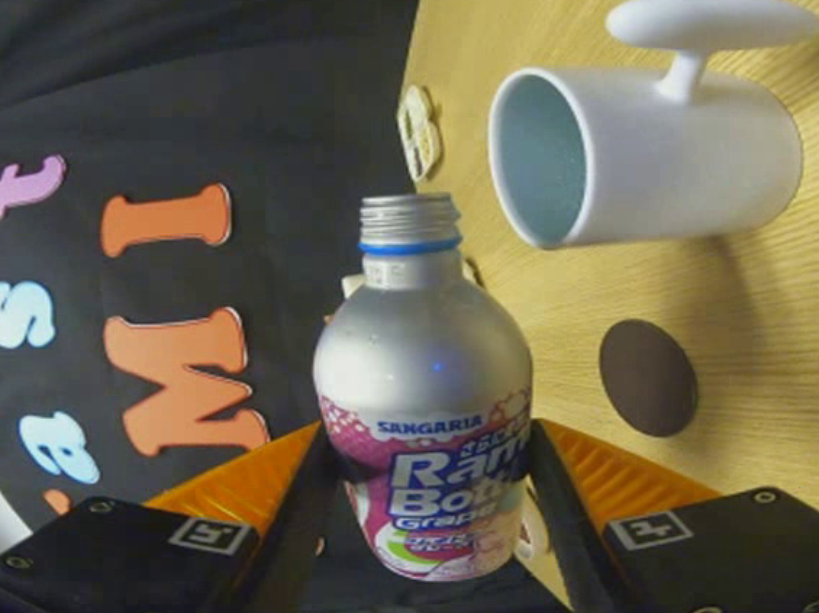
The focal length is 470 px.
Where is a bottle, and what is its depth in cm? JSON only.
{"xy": [421, 351], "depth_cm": 10.6}
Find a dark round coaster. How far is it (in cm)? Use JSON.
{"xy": [645, 370], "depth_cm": 23.4}
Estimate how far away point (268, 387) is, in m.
0.78
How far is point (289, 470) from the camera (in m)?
0.11
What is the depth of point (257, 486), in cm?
9.8
